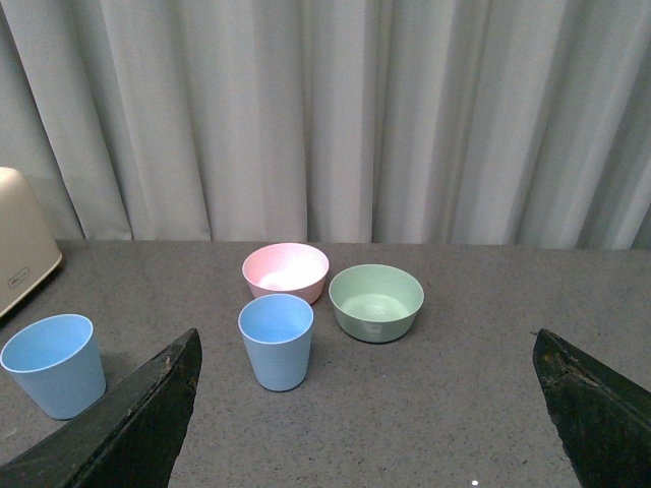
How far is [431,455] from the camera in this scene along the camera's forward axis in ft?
1.208

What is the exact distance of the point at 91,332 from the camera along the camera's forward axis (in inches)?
15.51

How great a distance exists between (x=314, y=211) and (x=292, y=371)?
35.9 cm

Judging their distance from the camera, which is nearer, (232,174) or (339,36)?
(339,36)

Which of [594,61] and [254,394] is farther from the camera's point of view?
[594,61]

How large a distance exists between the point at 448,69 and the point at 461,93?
0.060 m

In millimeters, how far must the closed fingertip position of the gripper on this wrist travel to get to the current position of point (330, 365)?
380

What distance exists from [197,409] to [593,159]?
66.5cm

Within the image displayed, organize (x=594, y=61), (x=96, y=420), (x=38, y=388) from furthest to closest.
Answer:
1. (x=594, y=61)
2. (x=38, y=388)
3. (x=96, y=420)

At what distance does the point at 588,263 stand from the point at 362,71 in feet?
1.552

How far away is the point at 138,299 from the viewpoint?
57.3 centimetres

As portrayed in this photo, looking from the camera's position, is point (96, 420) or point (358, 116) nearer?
point (96, 420)

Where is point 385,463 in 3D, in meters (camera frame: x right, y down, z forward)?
(0.053, 0.193, 0.362)

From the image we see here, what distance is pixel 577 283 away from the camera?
606 mm

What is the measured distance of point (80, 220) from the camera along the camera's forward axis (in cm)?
70.0

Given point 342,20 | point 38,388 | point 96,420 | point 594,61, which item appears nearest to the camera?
point 96,420

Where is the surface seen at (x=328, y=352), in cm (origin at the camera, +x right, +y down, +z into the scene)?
(0.2, 12.3, 48.2)

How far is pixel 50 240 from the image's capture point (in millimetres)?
610

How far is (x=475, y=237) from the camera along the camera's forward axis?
0.736 metres

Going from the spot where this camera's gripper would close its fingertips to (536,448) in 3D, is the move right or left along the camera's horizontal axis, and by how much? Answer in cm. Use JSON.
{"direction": "right", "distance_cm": 18.8}

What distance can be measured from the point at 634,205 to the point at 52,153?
0.960 meters

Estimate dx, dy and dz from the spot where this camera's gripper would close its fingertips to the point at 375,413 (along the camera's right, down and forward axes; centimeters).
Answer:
(4.2, 14.4, 30.8)

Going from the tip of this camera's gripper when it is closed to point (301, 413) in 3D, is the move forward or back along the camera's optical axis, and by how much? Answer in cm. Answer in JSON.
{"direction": "forward", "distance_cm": 30.8}

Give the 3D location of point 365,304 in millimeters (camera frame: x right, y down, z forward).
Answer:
(54, 76, 553)

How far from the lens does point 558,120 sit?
25.10 inches

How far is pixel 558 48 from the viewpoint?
0.553 metres

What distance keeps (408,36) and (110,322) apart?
0.570 meters
